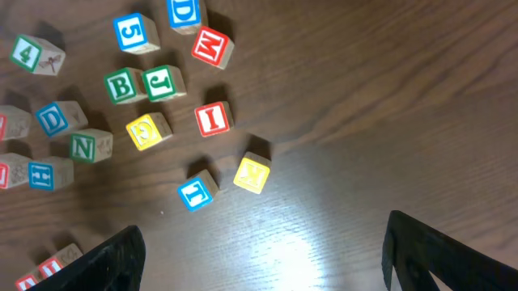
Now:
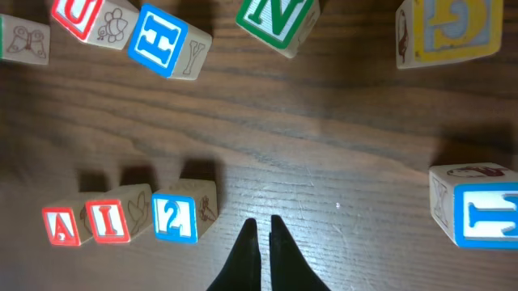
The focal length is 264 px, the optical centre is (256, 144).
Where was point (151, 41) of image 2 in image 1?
[38, 177]
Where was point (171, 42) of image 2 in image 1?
[48, 174]
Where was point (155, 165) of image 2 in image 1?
[72, 231]
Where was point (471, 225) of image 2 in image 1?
[190, 201]
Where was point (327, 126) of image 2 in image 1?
[139, 179]
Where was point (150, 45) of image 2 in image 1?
[38, 179]
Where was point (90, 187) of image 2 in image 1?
[41, 260]
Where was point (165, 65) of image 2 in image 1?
[49, 185]
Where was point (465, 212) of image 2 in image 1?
[185, 197]
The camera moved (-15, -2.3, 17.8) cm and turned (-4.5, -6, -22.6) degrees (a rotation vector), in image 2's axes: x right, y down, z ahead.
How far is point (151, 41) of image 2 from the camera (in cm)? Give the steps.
In image 1: (38, 177)
Lens distortion: small
Without the rotation = (38, 177) rotated by (4.5, 6, 22.6) degrees = (87, 80)
Disparity in x = 87 - 151 = -64 px
Pixels from centre = 87 - 256 = -169 px
Depth = (focal length · move right - pixels from centre · move ahead) / disparity = (264 · (-15) - (-169) · 17.8) / (-64) = (-3960 - (-3008.2)) / (-64) = -951.8 / (-64) = 14.9 cm
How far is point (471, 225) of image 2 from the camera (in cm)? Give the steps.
In image 1: (190, 201)
Lens distortion: small
Without the rotation = (190, 201) rotated by (4.5, 6, 22.6) degrees = (206, 156)
Disparity in x = 206 - 471 = -265 px
Pixels from centre = 206 - 256 = -50 px
Depth = (focal length · move right - pixels from centre · move ahead) / disparity = (264 · (-15) - (-50) · 17.8) / (-265) = (-3960 - (-890)) / (-265) = -3070 / (-265) = 11.6 cm
